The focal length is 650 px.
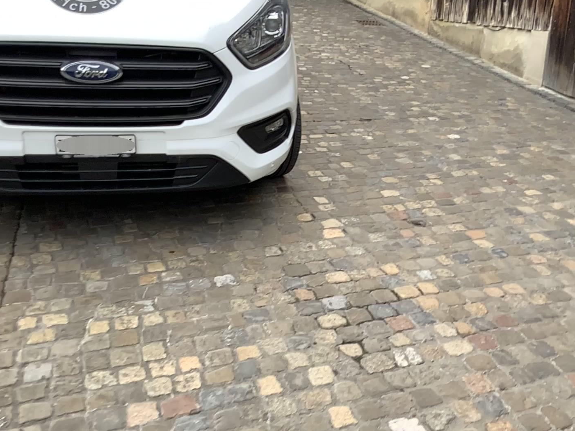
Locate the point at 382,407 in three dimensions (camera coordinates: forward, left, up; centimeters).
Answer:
(203, -30, -59)

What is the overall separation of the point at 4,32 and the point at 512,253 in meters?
2.35

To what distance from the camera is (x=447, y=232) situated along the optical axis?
10.5ft

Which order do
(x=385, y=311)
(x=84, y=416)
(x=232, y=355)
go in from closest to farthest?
(x=84, y=416) < (x=232, y=355) < (x=385, y=311)

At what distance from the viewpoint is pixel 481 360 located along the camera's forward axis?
224 cm

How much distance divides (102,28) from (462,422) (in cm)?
196

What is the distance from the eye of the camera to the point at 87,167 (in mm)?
3158

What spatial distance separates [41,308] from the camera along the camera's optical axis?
2507mm

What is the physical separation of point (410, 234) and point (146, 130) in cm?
133

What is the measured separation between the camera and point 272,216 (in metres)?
3.30

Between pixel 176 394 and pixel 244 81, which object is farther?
pixel 244 81

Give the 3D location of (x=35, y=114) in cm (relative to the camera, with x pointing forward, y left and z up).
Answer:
(269, 102, 41)

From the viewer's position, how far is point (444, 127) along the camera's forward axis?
4.89 m

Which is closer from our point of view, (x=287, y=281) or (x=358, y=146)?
(x=287, y=281)

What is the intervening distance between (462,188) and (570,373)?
1.70 meters

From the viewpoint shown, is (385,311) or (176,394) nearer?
(176,394)

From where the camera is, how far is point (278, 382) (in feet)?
7.00

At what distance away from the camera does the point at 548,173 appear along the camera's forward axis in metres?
4.04

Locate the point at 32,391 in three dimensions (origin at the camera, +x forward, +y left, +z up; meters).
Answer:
(2.08, 0.79, -0.54)

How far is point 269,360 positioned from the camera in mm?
2236

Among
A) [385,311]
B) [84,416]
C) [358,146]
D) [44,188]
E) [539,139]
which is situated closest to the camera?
[84,416]

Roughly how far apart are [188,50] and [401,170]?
1.76 meters

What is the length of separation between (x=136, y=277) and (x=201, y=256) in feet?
1.01
